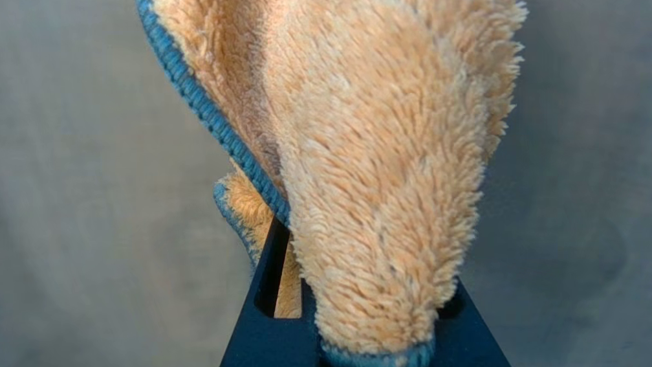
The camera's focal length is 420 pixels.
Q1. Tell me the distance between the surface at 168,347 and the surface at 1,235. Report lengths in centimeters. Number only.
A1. 12.5

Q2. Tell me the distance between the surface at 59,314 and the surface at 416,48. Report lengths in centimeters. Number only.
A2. 30.2

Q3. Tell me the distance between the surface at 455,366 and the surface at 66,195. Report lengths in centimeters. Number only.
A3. 20.5

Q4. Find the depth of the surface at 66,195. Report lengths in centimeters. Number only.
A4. 20.4

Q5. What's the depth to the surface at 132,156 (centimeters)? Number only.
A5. 17.7

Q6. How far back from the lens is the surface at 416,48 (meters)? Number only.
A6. 0.062

